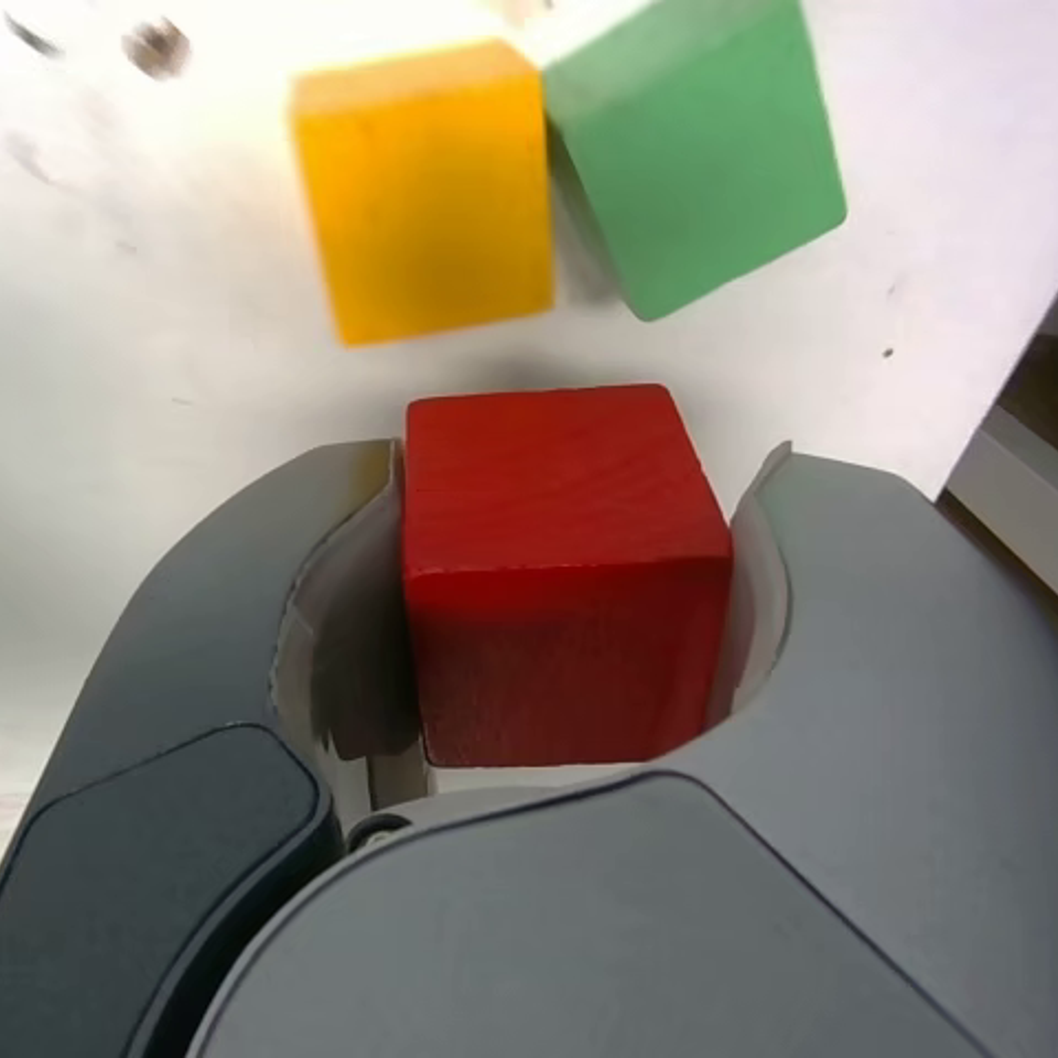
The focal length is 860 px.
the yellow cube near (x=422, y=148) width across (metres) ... 0.04
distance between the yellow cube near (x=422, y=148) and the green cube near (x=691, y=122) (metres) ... 0.04
